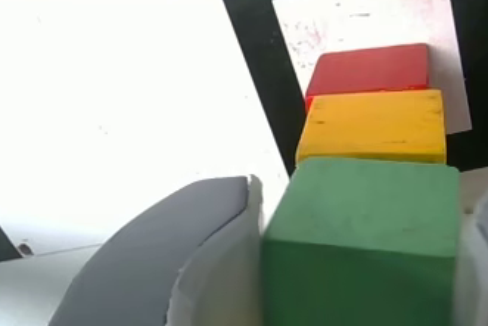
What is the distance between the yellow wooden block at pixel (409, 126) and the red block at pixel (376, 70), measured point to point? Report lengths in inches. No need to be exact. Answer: 2 in
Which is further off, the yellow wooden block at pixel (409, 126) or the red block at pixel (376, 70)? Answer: the red block
